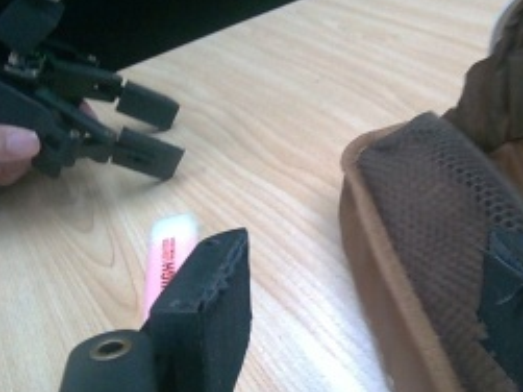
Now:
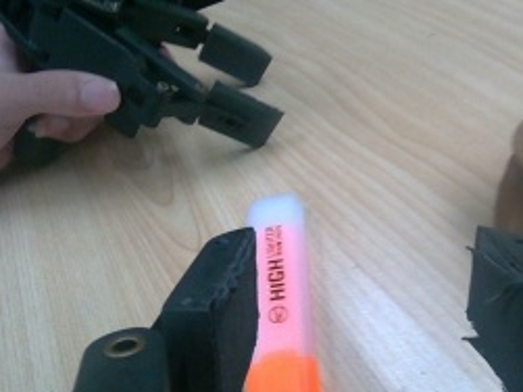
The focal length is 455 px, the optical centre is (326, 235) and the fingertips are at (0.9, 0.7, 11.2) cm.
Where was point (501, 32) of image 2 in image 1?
[372, 76]
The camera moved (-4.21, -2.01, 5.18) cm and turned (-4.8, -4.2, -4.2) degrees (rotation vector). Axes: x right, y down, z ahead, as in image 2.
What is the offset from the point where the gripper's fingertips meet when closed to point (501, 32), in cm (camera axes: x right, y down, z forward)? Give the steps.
In image 1: (372, 76)
Lens distortion: small
Without the rotation = (372, 76) rotated by (4.8, 4.2, 4.2) degrees = (422, 35)
Parallax in x = 422 − 501 = -79 px
Pixels from centre = 422 − 326 = 96 px
Depth = (focal length × move right − pixels from centre × move ahead) / parallax = (455 × (-4.21) − 96 × 5.18) / (-79) = (-1915.55 − 497.28) / (-79) = -2412.83 / (-79) = 30.5 cm
Right of the camera ≈ 11.9 cm
Down from the camera ≈ -13.8 cm
Offset = (right, down, depth) − fingertips = (11.9, -13.8, 30.5) − (0.9, 0.7, 11.2) = (11.0, -14.5, 19.3) cm
Would the fingertips close on that exact spot? no
